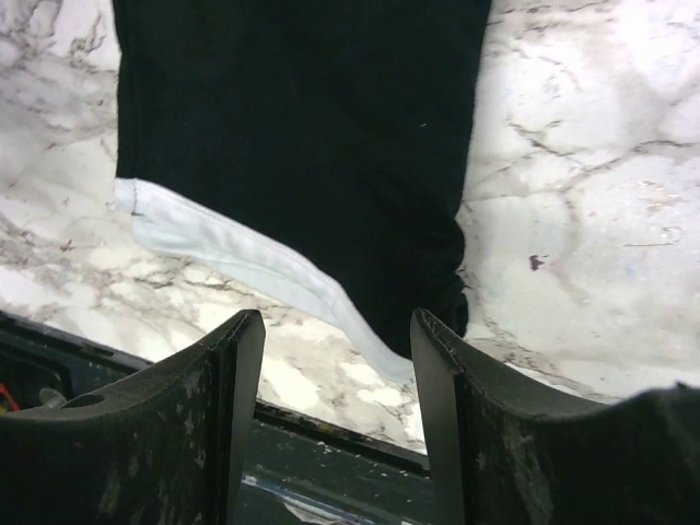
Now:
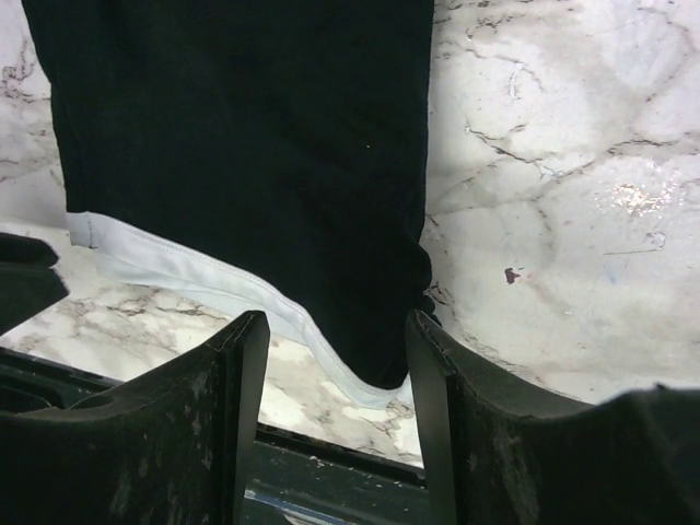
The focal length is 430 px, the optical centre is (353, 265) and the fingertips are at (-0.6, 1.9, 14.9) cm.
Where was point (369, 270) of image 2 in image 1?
[408, 244]
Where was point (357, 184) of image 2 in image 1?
[406, 162]
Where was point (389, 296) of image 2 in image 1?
[425, 271]
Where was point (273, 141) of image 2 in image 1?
[331, 119]
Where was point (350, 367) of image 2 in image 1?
[381, 337]
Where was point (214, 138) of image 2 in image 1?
[271, 115]
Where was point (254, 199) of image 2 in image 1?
[302, 174]
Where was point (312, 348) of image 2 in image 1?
[340, 323]
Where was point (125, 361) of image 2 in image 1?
[143, 335]
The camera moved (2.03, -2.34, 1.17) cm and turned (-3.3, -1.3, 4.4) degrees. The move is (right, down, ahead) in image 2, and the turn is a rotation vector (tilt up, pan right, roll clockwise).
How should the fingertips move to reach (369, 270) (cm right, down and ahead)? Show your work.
Match in image 1: (408, 244)
Lens distortion: small
Corrected for the turn = (408, 244) rotated by (3.3, 1.3, -4.4) degrees = (415, 214)
Disparity in y = 214 − 270 = -56 px
Pixels from centre = 214 − 265 = -51 px
Depth = (focal length × move down − pixels from centre × move ahead) / disparity = (430 × (-2.34) − (-51) × 1.17) / (-56) = (-1006.2 − (-59.67)) / (-56) = -946.53 / (-56) = 16.9 cm
Right of the camera = (x − centre x) × depth / focal length = (369 − 353) × 16.9 / 430 = 0.6 cm
Down from the camera = (y − centre y) × depth / focal length = (270 − 265) × 16.9 / 430 = 0.2 cm
Offset = (right, down, depth) − fingertips = (0.6, 0.2, 16.9) − (-0.6, 1.9, 14.9) = (1.2, -1.7, 2.0) cm
If I closed now, would that point be between the fingertips? no
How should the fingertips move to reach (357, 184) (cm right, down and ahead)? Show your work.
Match in image 1: (406, 162)
Lens distortion: small
Corrected for the turn = (406, 162) rotated by (3.3, 1.3, -4.4) degrees = (408, 131)
Disparity in y = 131 − 184 = -53 px
Pixels from centre = 131 − 265 = -134 px
Depth = (focal length × move down − pixels from centre × move ahead) / disparity = (430 × (-2.34) − (-134) × 1.17) / (-53) = (-1006.2 − (-156.78)) / (-53) = -849.42 / (-53) = 16.0 cm
Right of the camera = (x − centre x) × depth / focal length = (357 − 353) × 16.0 / 430 = 0.1 cm
Down from the camera = (y − centre y) × depth / focal length = (184 − 265) × 16.0 / 430 = -3.0 cm
Offset = (right, down, depth) − fingertips = (0.1, -3.0, 16.0) − (-0.6, 1.9, 14.9) = (0.7, -4.9, 1.1) cm
If I closed now, would that point be between the fingertips? no
